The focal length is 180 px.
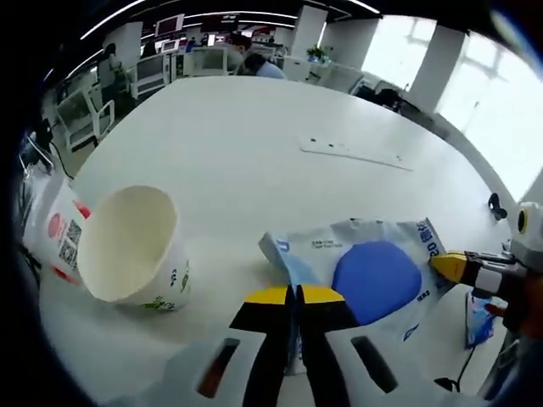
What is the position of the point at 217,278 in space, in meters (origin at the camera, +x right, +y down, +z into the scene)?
(-0.060, 0.059, 0.137)

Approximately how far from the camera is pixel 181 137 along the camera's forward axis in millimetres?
249

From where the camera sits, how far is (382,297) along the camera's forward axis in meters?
0.125

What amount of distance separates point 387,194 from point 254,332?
27.4 cm

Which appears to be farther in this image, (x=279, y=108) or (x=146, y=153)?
(x=279, y=108)

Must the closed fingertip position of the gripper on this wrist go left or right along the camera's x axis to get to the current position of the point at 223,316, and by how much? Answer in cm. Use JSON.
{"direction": "left", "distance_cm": 4.8}

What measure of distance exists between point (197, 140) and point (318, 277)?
0.265 m

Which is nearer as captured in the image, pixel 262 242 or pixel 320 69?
pixel 262 242

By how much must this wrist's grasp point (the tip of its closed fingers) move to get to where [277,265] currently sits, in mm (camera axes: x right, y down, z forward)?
(-5, -7, 10)

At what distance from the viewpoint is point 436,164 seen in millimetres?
452

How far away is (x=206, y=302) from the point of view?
122mm

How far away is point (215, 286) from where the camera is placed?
13.2 centimetres

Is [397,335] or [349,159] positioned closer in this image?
[397,335]

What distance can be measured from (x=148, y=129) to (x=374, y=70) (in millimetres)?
4271

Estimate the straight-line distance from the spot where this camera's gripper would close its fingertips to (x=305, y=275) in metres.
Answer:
0.016

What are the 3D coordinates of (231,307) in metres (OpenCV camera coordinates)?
(-0.045, 0.079, 0.124)

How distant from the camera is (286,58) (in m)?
2.009

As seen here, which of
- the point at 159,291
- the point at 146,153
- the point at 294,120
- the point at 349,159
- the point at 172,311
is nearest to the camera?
the point at 159,291

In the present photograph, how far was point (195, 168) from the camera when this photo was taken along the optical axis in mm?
211

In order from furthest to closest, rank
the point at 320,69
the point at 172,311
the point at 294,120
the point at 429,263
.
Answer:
the point at 320,69 → the point at 294,120 → the point at 429,263 → the point at 172,311

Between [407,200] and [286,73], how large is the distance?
286.5cm

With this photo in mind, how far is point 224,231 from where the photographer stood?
167 mm

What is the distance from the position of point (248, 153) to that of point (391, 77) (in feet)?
12.541

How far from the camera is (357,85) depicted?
1.357 meters

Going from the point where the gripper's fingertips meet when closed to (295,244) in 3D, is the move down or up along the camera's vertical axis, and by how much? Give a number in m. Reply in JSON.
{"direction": "up", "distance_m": 0.022}

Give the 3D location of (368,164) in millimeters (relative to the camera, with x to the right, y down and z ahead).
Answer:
(149, -82, 302)

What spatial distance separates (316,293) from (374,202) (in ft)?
0.626
